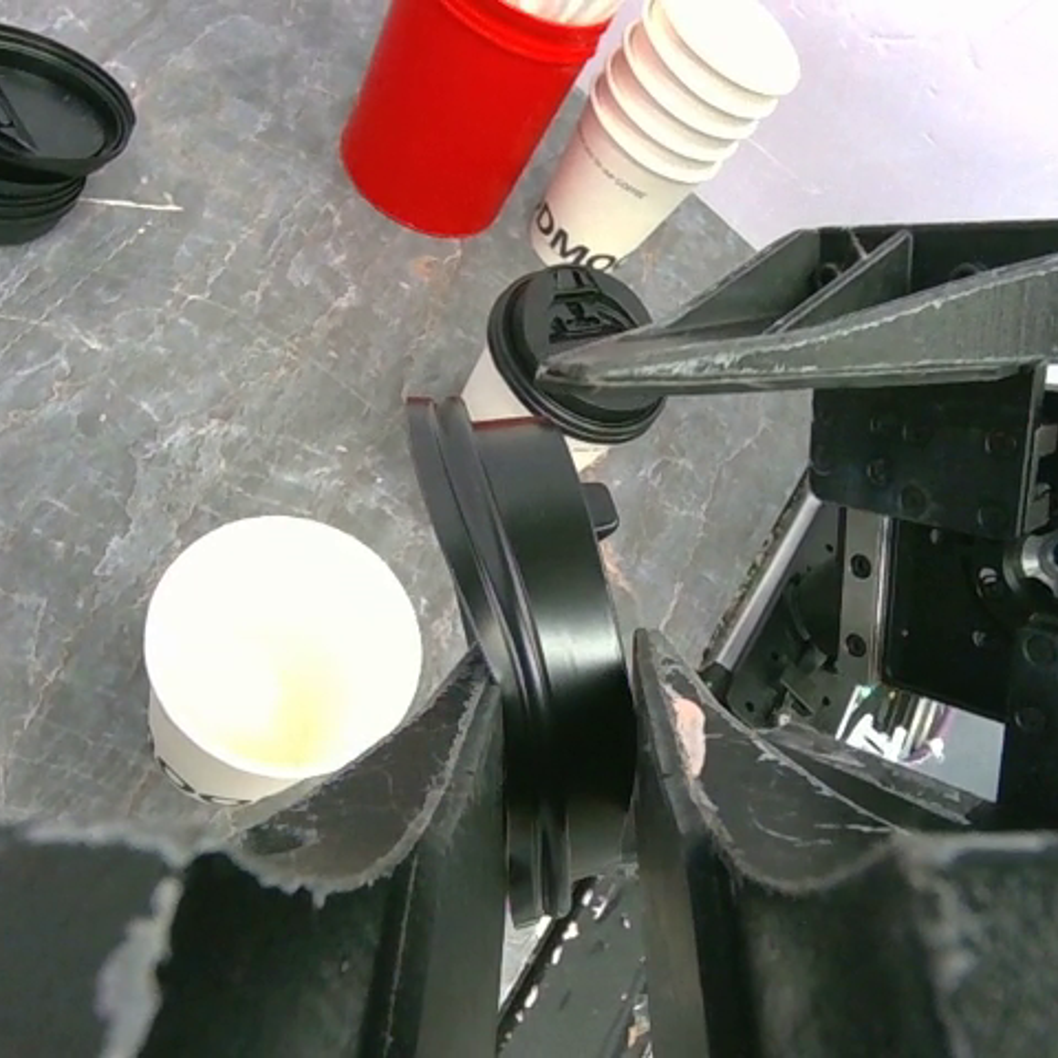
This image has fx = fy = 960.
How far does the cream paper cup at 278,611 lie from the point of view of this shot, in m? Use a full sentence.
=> The depth of the cream paper cup at 278,611 is 0.313 m.
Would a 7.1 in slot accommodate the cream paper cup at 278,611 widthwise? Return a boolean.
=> true
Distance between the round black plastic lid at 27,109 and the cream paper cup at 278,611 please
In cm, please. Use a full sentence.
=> From the round black plastic lid at 27,109 to the cream paper cup at 278,611 it is 29.8 cm.
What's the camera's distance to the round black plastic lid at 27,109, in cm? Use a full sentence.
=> The distance from the camera to the round black plastic lid at 27,109 is 43.6 cm.
